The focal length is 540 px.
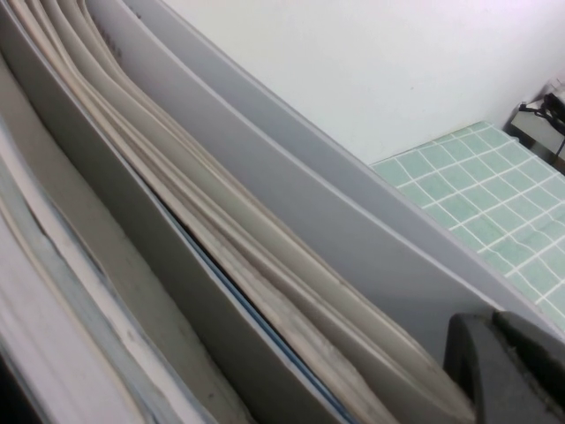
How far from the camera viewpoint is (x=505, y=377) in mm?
86

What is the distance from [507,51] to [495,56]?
2.8cm

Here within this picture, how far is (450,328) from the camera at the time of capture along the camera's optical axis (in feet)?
0.371

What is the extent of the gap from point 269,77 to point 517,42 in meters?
0.497

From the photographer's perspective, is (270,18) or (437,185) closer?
(270,18)

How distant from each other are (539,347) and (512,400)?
0.068 feet

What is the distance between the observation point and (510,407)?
7.8 centimetres

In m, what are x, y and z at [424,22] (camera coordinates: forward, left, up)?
(0.586, -0.151, 0.211)

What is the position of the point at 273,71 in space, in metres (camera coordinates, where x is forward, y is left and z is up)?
(0.472, 0.010, 0.127)

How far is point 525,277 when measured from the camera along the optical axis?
0.668 metres

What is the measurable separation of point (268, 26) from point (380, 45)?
169 mm

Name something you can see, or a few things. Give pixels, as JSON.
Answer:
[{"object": "grey cover", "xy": [353, 238]}]

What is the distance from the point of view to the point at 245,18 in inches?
16.19

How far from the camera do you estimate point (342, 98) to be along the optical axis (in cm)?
57.6

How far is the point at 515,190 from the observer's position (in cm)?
81.6

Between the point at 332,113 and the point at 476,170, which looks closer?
the point at 332,113

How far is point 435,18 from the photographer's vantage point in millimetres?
596

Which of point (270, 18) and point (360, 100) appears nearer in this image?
point (270, 18)
